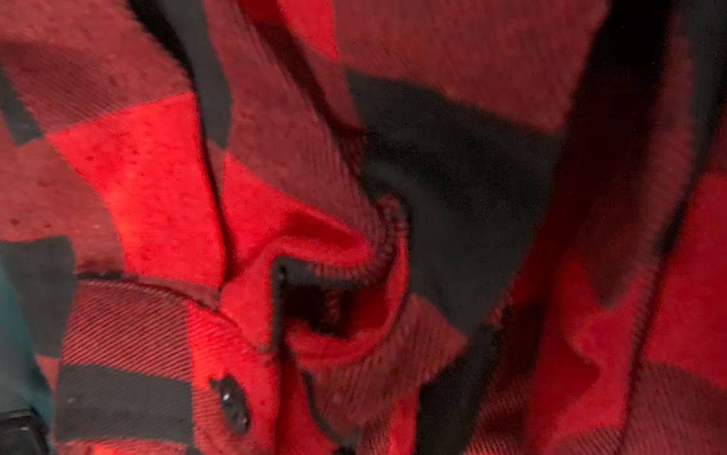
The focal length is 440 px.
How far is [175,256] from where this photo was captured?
87mm

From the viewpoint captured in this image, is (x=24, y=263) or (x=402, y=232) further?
(x=24, y=263)

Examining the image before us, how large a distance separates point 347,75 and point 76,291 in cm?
8.3

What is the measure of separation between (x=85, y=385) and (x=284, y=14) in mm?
94

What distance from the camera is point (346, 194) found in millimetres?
65

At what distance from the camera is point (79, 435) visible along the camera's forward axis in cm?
10.1

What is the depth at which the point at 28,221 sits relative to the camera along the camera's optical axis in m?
0.092

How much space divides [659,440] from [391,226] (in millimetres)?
60

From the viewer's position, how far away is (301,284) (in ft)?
0.234

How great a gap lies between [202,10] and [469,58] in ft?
0.132

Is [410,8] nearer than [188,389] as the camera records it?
Yes

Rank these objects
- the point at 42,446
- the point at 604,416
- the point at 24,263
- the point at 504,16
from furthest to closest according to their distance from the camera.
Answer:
1. the point at 42,446
2. the point at 24,263
3. the point at 604,416
4. the point at 504,16

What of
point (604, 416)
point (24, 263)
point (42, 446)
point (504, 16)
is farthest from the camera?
point (42, 446)

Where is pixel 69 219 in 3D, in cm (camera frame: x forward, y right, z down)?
(9.0, -6.6, -0.2)

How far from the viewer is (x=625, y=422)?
0.257 ft

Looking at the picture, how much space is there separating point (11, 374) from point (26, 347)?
0.068ft

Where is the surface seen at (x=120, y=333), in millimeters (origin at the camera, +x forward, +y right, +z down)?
(94, -57, 23)

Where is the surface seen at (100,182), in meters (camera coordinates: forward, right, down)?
(0.084, -0.054, -0.009)

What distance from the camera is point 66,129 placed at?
78 mm

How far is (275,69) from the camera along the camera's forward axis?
6.5cm

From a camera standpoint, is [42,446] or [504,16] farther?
[42,446]

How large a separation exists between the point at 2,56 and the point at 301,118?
5.7 centimetres

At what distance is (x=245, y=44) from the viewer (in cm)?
6.5
